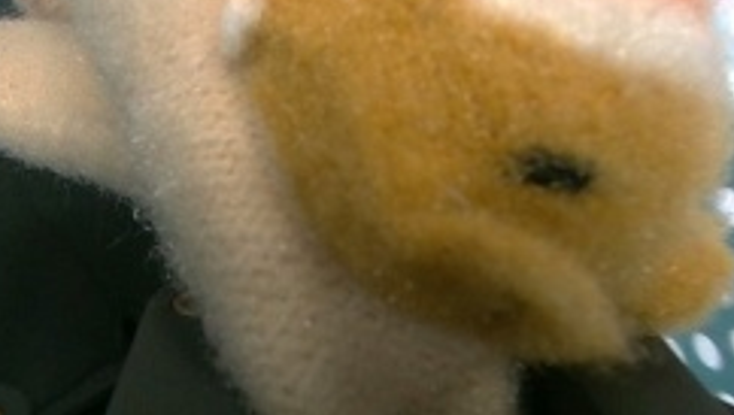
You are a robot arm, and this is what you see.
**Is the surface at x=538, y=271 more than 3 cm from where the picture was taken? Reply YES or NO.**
YES

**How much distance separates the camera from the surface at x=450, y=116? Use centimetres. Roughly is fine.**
6

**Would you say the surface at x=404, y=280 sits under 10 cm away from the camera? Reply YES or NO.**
YES

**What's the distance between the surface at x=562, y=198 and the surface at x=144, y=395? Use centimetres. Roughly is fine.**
4

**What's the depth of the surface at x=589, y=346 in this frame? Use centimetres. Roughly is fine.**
7

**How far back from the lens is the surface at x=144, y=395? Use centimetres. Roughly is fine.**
6

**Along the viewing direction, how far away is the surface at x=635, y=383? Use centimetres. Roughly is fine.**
7

